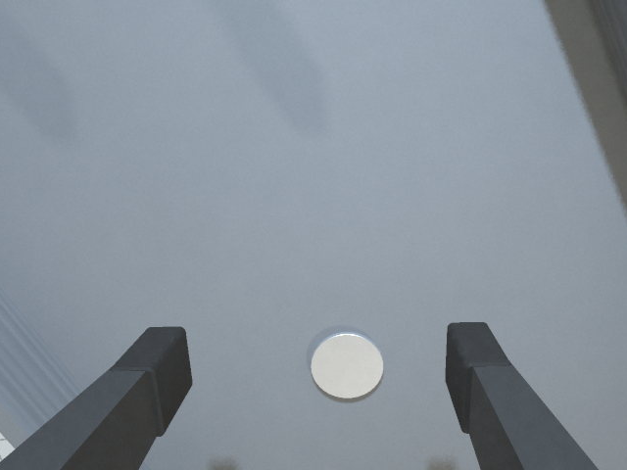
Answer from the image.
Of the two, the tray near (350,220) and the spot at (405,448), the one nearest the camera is the tray near (350,220).
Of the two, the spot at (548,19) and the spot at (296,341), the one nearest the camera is the spot at (548,19).
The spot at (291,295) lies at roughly 15.1 cm from the camera.
